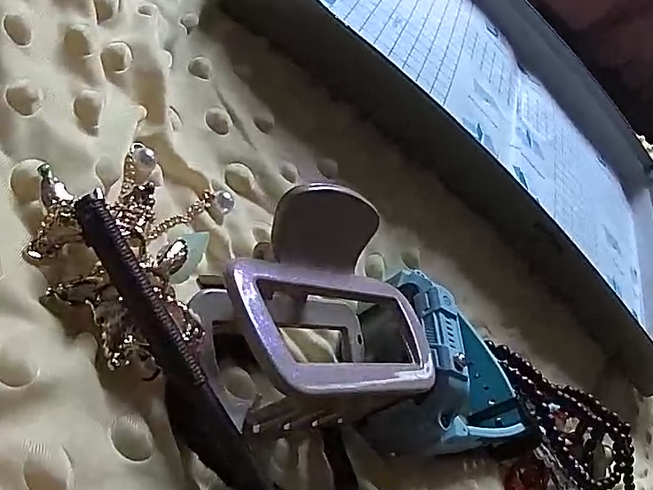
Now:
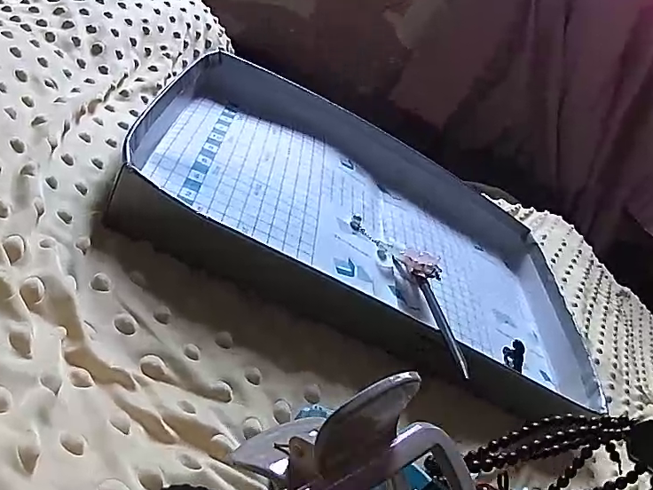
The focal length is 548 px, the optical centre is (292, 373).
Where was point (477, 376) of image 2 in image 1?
[577, 287]
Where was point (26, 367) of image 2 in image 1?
[84, 144]
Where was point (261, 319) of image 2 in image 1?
[374, 157]
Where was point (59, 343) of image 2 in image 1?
[134, 124]
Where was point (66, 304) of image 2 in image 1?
[154, 79]
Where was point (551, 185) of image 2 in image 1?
out of view
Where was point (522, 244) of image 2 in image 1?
[643, 175]
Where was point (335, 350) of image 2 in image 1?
[445, 216]
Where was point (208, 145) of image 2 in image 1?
out of view
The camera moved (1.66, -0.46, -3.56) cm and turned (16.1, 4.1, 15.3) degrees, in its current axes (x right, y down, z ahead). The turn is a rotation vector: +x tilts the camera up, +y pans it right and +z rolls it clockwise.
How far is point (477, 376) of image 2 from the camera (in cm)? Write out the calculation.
Match in image 1: (577, 287)
Lens distortion: too large to triangulate
Depth by eye ≈ 30.5 cm
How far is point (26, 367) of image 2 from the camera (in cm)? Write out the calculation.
Match in image 1: (84, 144)
Lens distortion: too large to triangulate
Depth by eye ≈ 15.8 cm
